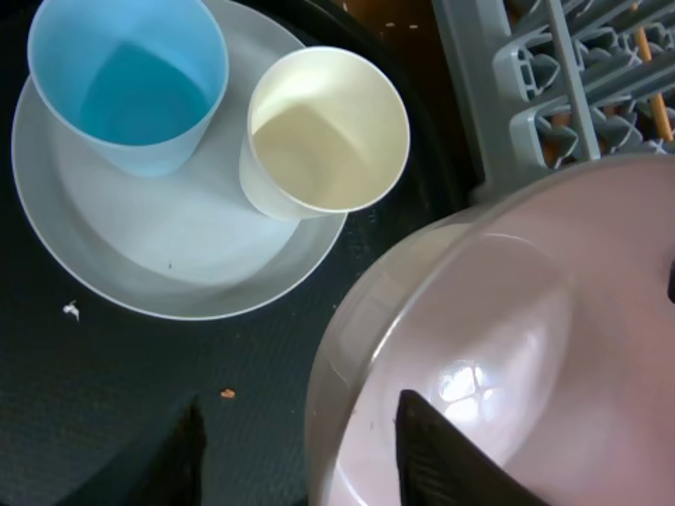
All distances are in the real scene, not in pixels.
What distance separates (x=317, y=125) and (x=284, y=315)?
0.115m

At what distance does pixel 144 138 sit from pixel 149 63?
0.041 m

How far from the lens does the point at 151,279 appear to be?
0.815ft

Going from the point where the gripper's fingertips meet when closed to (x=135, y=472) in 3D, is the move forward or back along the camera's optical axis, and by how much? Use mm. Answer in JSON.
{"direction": "back", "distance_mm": 34}

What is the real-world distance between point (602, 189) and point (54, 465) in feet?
0.895

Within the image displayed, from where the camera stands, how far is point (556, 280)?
12.7 centimetres

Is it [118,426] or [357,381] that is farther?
[118,426]

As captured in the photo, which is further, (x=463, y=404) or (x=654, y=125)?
(x=654, y=125)

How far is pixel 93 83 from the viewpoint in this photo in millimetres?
222

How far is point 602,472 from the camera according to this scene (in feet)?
0.442

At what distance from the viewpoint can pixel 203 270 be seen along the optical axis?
0.855 feet

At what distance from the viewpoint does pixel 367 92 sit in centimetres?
22.6

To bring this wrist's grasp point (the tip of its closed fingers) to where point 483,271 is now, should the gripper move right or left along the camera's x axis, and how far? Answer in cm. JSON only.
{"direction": "right", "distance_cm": 4.5}

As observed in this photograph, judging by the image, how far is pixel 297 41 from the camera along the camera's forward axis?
27.3cm

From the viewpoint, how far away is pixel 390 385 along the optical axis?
0.381 feet

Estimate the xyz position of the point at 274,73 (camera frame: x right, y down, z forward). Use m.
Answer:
(-0.028, -0.079, 0.200)

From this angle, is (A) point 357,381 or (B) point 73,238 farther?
(B) point 73,238

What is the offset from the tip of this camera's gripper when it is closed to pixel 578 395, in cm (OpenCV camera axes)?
(7.7, 0.7, 4.0)

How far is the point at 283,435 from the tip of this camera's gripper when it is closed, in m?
0.194

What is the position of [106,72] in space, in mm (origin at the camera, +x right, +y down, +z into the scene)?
(-119, -93, 225)

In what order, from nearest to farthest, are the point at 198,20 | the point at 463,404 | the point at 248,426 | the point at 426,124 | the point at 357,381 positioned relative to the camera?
the point at 357,381
the point at 463,404
the point at 198,20
the point at 248,426
the point at 426,124

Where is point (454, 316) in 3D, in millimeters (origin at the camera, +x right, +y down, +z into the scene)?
(30, 16, 120)

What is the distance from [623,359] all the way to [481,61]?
0.213 metres

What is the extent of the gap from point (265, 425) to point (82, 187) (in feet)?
0.564

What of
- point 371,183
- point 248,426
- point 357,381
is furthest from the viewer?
point 248,426

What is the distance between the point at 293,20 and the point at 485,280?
24.4 cm

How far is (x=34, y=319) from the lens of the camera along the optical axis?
23.1cm
